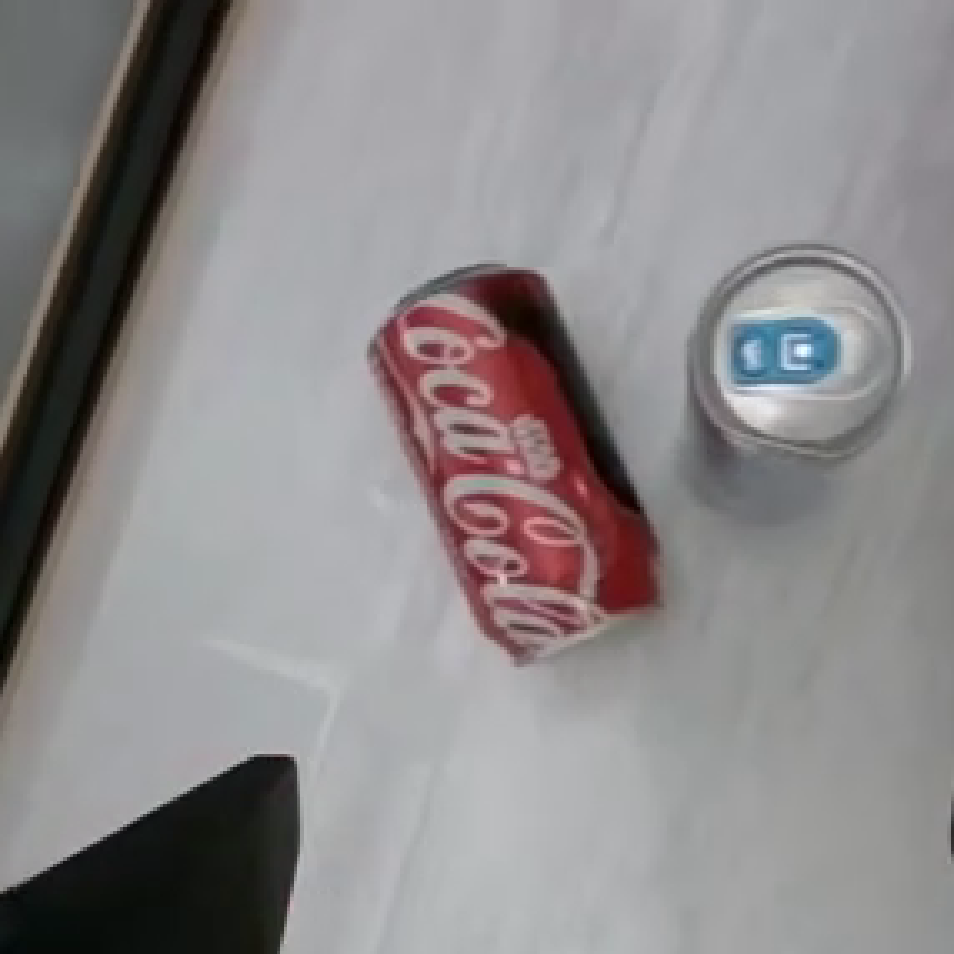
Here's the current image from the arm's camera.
Q: From the camera's view, a person staring at the red Coca-Cola can seen at (x=532, y=502) hears 'look at the small silver can seen at (x=798, y=355)'. Which way do they turn, left or right?
A: right
Q: With the origin at the small silver can seen at (x=798, y=355) and x increasing to the right in the image, is the red Coca-Cola can seen at (x=532, y=502)'s x coordinate positive or negative?
A: negative
